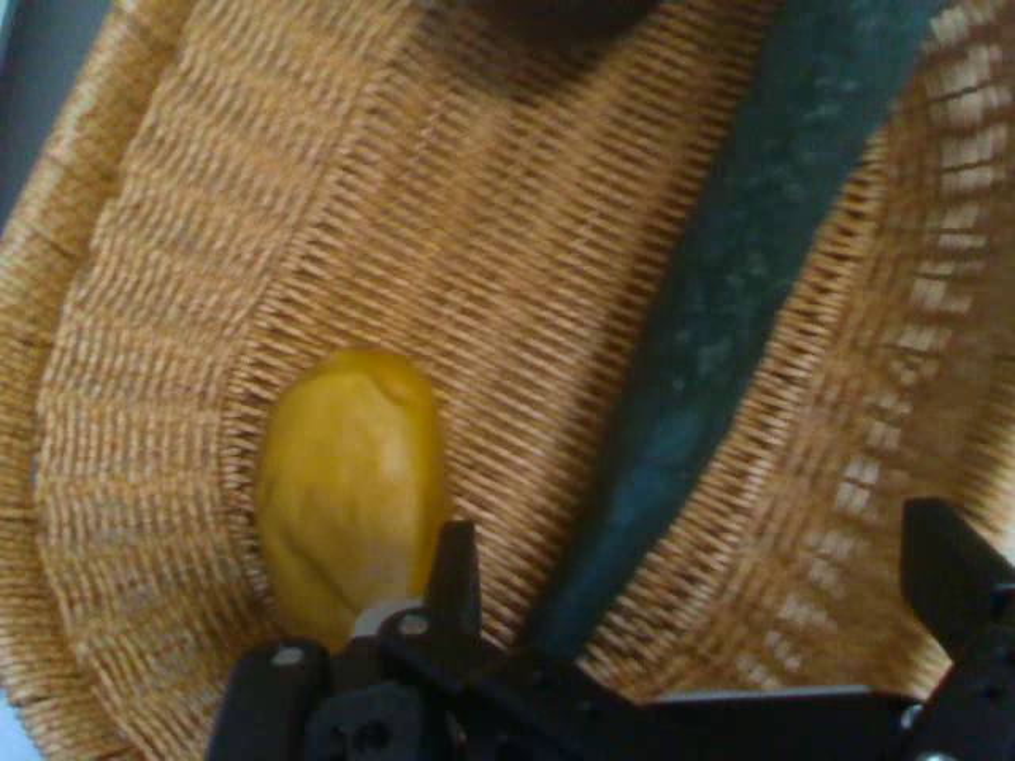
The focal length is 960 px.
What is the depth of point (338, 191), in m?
0.320
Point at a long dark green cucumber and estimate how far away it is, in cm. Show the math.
Pixel: (744, 270)
Opposite edges: (663, 287), (767, 340)
Apparent span = sqrt((767 - 663)^2 + (340 - 287)^2) = 117 px
True span ≈ 3.2 cm
Distance from the camera = focal length * true span / apparent span = 960 * 3.2 / 117 = 26.3 cm
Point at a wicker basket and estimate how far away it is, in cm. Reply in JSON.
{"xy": [143, 525], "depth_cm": 29.5}
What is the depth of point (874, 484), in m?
0.279
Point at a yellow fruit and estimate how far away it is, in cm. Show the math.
Pixel: (351, 478)
Opposite edges: (255, 511), (451, 485)
Apparent span = sqrt((451 - 255)^2 + (511 - 485)^2) = 198 px
True span ≈ 5.7 cm
Distance from the camera = focal length * true span / apparent span = 960 * 5.7 / 198 = 27.6 cm
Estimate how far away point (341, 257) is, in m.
0.318
